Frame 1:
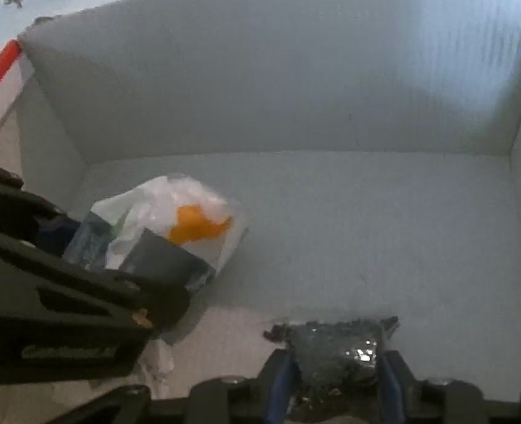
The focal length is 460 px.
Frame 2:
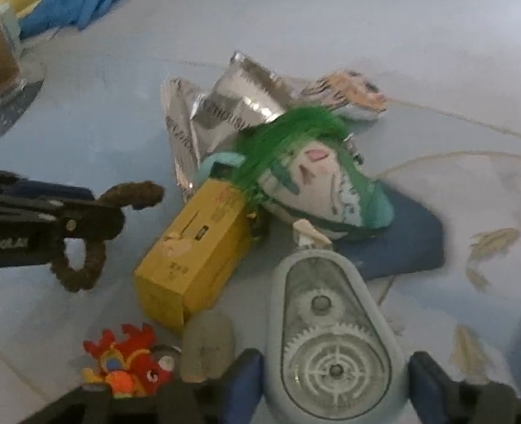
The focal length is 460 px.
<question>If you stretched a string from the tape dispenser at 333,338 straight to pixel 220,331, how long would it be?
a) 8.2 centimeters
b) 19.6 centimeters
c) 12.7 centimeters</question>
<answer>a</answer>
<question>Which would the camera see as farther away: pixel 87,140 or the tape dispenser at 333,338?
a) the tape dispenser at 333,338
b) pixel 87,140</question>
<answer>b</answer>
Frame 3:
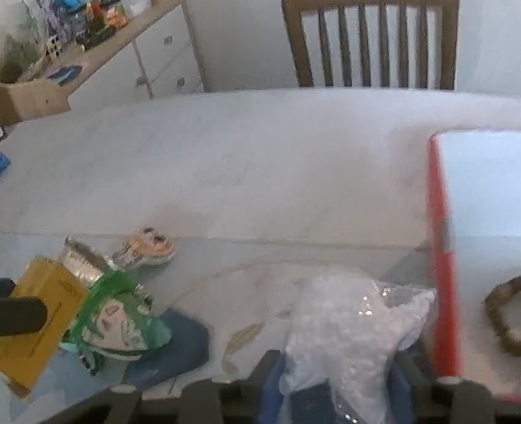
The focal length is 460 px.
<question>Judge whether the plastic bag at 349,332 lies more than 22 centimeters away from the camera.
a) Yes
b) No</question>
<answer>b</answer>
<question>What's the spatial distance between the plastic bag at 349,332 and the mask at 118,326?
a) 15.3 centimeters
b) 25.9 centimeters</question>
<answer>b</answer>
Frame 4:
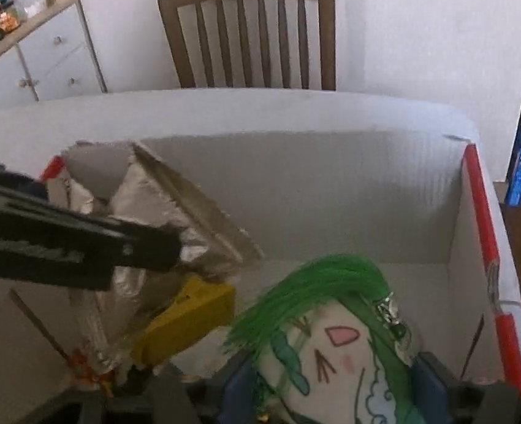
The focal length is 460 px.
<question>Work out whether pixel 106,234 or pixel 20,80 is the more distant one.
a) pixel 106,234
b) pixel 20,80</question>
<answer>b</answer>
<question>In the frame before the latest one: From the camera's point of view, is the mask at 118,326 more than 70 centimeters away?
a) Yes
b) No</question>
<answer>b</answer>
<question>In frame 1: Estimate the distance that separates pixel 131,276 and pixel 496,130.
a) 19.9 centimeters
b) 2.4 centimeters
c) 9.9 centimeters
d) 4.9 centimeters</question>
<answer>a</answer>
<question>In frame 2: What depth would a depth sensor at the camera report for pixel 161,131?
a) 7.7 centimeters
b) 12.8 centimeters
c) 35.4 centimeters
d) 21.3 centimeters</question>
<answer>c</answer>
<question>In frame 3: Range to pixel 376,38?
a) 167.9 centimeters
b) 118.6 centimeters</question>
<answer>b</answer>
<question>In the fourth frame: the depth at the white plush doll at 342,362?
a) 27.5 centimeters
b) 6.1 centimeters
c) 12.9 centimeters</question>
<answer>c</answer>
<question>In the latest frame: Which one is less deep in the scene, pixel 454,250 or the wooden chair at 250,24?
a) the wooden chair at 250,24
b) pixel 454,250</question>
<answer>b</answer>
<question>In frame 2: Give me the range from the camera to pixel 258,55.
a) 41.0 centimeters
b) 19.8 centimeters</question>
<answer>a</answer>
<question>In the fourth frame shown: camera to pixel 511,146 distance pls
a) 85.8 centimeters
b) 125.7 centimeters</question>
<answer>b</answer>
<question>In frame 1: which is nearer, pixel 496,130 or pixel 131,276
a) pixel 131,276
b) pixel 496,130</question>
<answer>a</answer>
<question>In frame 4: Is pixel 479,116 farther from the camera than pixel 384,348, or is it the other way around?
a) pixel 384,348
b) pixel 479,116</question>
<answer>b</answer>
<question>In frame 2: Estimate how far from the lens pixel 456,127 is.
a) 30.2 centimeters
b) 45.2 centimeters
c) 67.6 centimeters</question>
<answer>a</answer>
